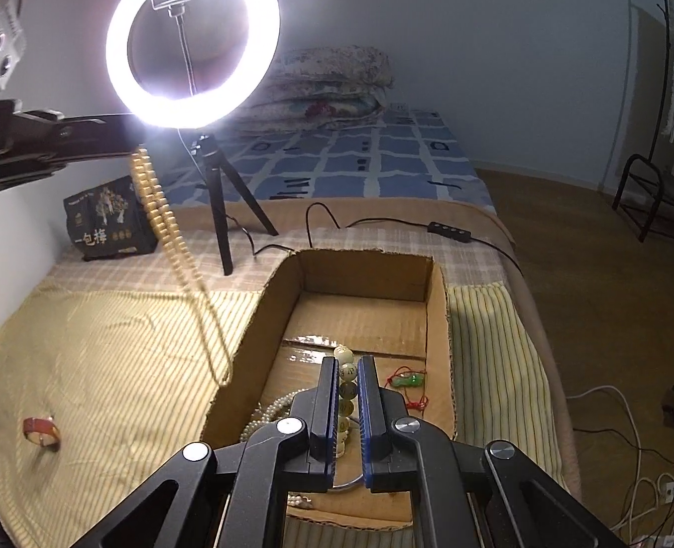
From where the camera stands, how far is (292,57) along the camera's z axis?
88.4cm

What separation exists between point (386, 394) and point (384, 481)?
3.3 centimetres

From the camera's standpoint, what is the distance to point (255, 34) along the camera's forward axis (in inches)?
10.32

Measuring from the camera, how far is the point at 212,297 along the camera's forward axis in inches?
15.26

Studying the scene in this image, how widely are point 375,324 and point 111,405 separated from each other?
0.331m

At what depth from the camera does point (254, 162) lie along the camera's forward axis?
32.79 inches

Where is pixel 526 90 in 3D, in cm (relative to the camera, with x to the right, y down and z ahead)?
(96.0, -95.9, 114.8)

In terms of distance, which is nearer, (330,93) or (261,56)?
(261,56)

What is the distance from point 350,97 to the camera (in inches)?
37.85

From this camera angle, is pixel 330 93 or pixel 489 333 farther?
pixel 330 93

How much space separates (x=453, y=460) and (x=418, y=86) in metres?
1.611

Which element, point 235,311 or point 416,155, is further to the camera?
point 416,155

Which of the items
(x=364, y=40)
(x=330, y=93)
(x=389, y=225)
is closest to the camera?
(x=389, y=225)

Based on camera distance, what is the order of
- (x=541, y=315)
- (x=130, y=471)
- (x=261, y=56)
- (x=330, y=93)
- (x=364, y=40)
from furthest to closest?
(x=364, y=40)
(x=330, y=93)
(x=541, y=315)
(x=261, y=56)
(x=130, y=471)

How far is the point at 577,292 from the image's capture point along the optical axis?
2.555 feet

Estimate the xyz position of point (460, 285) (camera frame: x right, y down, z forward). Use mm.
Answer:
(155, 14, 365)

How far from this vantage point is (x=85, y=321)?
37.2 cm

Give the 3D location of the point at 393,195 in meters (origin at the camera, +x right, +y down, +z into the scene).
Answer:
(0.114, -0.159, 0.600)

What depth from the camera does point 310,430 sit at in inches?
3.14

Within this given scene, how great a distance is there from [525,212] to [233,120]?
1.272 meters

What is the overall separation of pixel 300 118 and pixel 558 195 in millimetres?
1331

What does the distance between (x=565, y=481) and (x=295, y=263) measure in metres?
0.369

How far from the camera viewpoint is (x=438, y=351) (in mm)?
253
